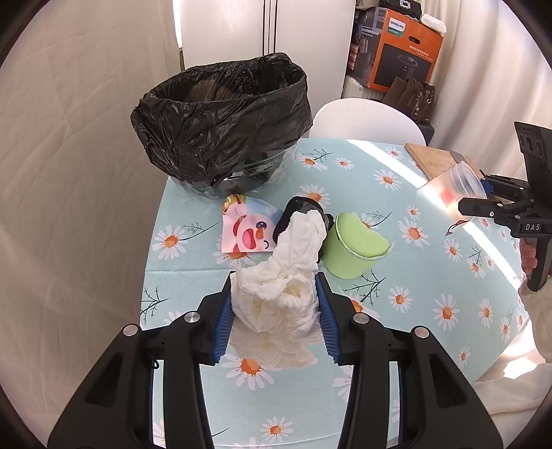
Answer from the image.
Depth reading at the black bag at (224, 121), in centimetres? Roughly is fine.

I'd estimate 19 cm.

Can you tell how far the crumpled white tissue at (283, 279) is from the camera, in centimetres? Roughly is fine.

Estimated at 10 cm.

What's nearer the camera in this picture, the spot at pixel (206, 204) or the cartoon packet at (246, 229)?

The closer one is the cartoon packet at (246, 229).

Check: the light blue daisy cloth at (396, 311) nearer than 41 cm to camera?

Yes

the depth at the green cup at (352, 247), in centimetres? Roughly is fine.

Close to 21 cm.

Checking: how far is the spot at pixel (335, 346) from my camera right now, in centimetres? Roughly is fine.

7 cm, roughly.

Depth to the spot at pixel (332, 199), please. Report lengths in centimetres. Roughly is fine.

Depth: 36 cm.

